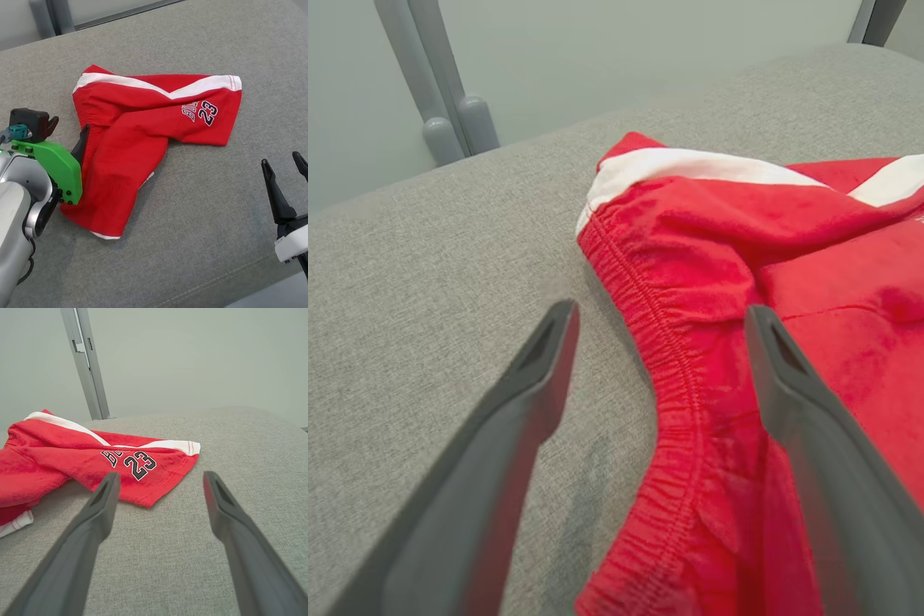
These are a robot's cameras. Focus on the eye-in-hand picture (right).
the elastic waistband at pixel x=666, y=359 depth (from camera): 157 millimeters
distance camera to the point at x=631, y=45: 621 millimeters
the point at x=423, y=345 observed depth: 194 millimeters
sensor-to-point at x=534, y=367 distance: 85 millimeters
